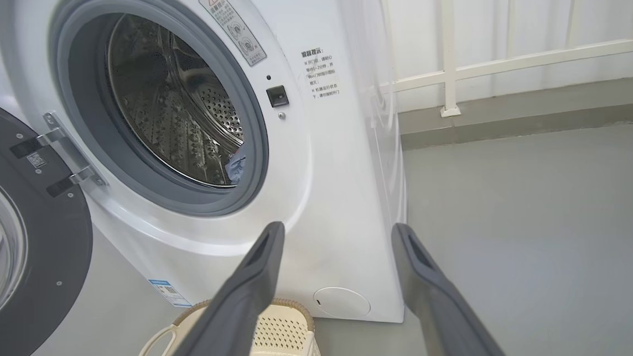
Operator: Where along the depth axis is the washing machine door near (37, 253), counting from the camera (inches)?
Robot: Maybe 15.9 in.
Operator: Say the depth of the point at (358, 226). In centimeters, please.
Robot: It's roughly 36.6 cm from the lens.
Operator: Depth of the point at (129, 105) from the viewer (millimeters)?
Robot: Estimated at 495 mm.
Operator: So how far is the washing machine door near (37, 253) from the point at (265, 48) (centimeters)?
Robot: About 45.5 cm.
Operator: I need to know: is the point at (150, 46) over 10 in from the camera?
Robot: Yes.
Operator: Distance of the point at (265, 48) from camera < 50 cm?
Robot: Yes.
